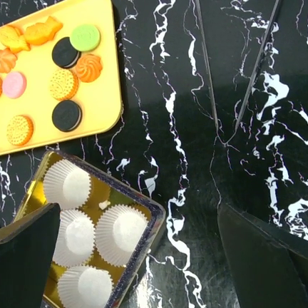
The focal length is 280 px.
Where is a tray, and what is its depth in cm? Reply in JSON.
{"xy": [99, 107], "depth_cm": 40.0}
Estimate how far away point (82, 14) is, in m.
0.426
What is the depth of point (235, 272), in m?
0.125
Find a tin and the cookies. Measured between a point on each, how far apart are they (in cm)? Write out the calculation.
Tin: pixel (145, 242), depth ≈ 31.6 cm
Cookies: pixel (62, 83), depth ≈ 41.2 cm
Difference in the image plane ≈ 24.4 cm
Depth difference = 41.2 - 31.6 = 9.6 cm
Total distance = sqrt(difference in the image plane^2 + depth difference^2) = sqrt(24.4^2 + 9.6^2) = 26.2 cm
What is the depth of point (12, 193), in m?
0.443
